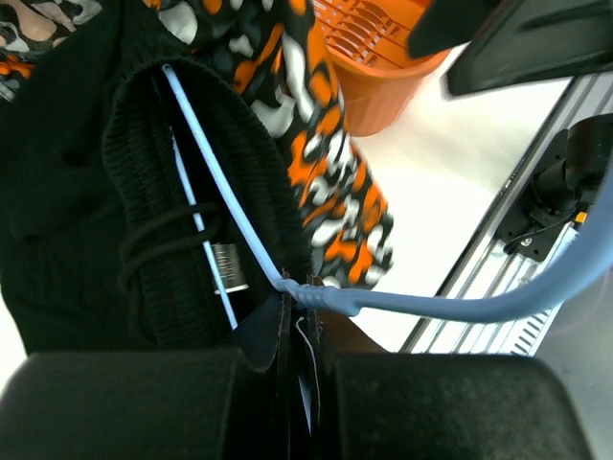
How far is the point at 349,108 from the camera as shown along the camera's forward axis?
1.483 ft

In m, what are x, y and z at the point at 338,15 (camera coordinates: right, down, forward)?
(0.044, -0.313, 0.532)

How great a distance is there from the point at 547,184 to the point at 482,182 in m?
0.078

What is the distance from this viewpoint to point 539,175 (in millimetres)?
496

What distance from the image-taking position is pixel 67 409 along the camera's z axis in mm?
31

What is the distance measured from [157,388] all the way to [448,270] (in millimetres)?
495

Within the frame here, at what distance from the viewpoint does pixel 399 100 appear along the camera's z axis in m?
0.440

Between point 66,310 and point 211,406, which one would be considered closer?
point 211,406

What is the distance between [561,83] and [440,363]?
0.688 metres

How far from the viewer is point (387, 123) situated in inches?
19.94

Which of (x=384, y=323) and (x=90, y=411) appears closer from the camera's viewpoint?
(x=90, y=411)

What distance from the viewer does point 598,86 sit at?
55.4 cm

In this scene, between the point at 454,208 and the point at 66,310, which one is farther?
the point at 454,208

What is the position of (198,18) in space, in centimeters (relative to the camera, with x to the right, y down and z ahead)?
(-6.2, -12.2, 21.0)

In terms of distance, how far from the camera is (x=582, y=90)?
0.553 meters

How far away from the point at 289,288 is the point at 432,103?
506 millimetres

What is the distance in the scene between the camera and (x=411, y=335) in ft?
1.526
